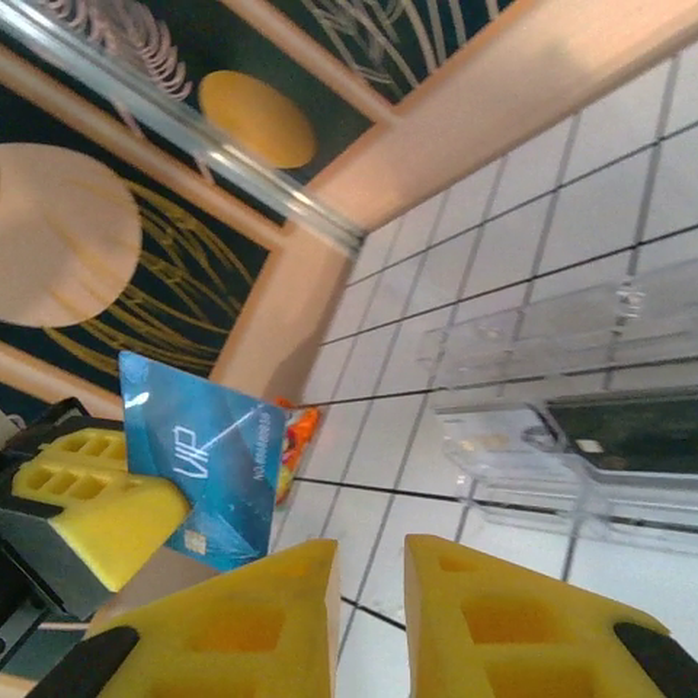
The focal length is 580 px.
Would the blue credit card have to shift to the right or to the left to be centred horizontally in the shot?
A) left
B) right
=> B
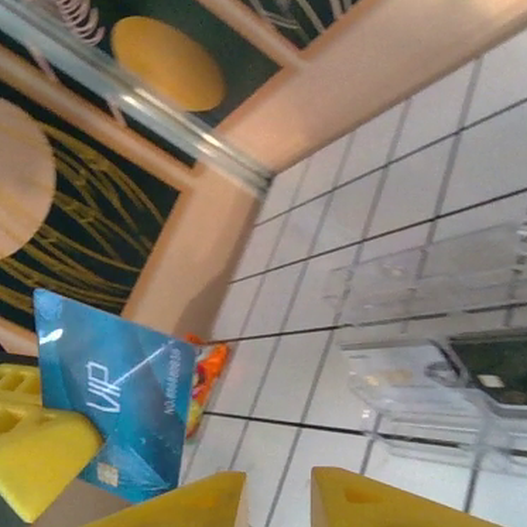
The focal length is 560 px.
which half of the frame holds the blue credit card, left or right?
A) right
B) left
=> B
